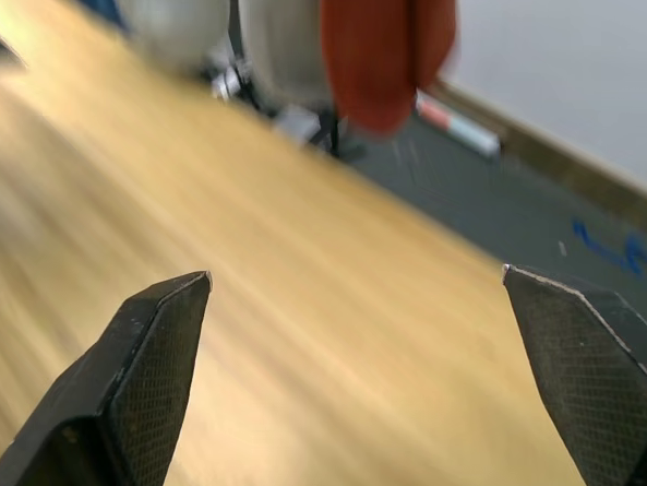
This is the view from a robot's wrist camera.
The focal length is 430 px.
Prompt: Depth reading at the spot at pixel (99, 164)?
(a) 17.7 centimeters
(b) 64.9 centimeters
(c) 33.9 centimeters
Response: c

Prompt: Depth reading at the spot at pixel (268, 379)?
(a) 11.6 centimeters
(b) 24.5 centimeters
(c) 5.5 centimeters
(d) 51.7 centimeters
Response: b

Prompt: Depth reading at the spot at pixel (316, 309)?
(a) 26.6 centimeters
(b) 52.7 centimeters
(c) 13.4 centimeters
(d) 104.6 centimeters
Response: a

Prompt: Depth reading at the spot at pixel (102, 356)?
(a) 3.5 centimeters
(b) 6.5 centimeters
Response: b

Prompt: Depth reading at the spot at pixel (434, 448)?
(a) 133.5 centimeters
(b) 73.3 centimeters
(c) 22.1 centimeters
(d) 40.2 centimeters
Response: c

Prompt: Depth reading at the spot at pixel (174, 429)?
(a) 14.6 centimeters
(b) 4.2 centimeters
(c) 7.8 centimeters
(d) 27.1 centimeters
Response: c

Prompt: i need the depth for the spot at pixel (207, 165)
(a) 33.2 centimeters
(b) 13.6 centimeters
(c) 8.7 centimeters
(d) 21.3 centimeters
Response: a

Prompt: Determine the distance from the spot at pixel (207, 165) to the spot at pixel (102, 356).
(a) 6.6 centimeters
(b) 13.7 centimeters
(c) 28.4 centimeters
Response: c

